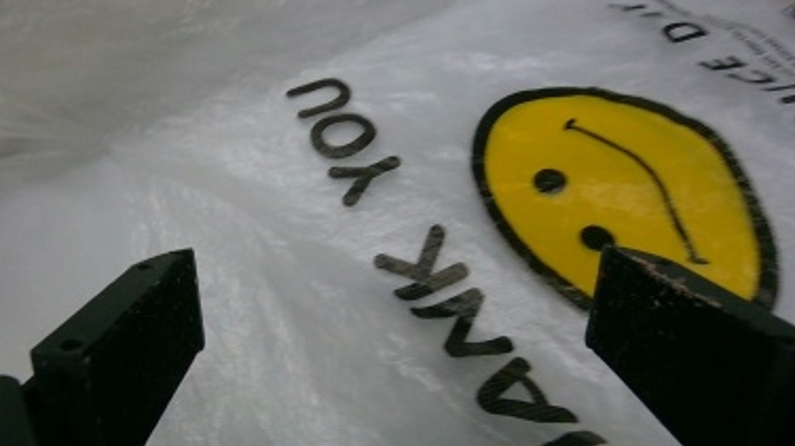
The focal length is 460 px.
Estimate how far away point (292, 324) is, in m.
0.16
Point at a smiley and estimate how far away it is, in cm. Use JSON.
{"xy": [622, 191], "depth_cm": 18.2}
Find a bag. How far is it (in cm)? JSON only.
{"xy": [326, 349], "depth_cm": 15.2}
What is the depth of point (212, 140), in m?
0.22
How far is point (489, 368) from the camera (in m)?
0.14
